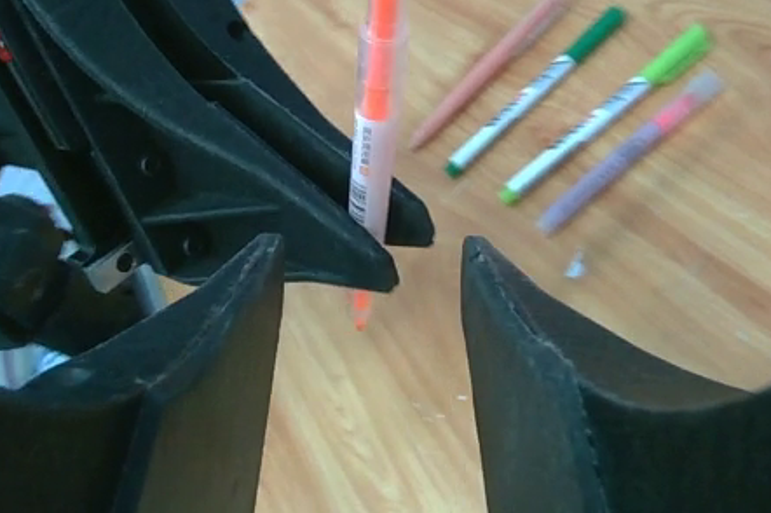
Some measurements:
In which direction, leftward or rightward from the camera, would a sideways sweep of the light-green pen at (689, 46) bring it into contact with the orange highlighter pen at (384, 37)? leftward
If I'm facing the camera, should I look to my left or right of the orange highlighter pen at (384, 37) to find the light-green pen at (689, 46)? left
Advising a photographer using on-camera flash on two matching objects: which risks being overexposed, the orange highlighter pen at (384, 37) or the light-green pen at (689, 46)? the orange highlighter pen
